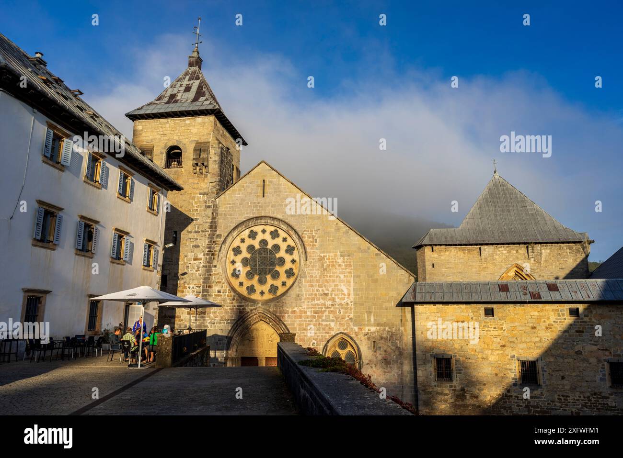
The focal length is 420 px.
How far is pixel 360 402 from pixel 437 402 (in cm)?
1585

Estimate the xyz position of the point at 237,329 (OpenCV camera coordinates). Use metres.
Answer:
(-3.74, 5.14, 21.42)

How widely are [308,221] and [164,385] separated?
13.3 m

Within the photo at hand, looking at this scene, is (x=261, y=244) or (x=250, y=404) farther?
(x=261, y=244)

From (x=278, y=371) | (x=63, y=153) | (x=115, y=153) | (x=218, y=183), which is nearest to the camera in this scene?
(x=278, y=371)

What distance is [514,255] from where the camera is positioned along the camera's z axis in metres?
25.1

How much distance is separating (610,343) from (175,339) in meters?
17.8

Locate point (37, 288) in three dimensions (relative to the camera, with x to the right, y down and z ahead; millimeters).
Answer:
(-9626, 2105, 14820)

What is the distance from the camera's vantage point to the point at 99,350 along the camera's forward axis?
17.8m

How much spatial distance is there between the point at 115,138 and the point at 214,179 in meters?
6.38

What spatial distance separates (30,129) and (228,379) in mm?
11350

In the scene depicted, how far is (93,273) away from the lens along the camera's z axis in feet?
59.0

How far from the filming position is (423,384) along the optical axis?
19031mm

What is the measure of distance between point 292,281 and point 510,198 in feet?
53.6

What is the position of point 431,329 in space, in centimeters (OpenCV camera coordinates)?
(559, 472, 1970)

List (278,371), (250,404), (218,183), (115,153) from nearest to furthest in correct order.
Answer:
(250,404)
(278,371)
(115,153)
(218,183)

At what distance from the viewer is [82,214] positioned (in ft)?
57.1

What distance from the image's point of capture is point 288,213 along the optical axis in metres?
22.4

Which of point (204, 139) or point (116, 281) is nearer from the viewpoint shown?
point (116, 281)

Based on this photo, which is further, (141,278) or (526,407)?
(141,278)

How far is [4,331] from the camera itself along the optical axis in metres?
13.5

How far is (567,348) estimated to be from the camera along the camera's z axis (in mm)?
18266

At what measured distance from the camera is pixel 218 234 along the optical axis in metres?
23.0
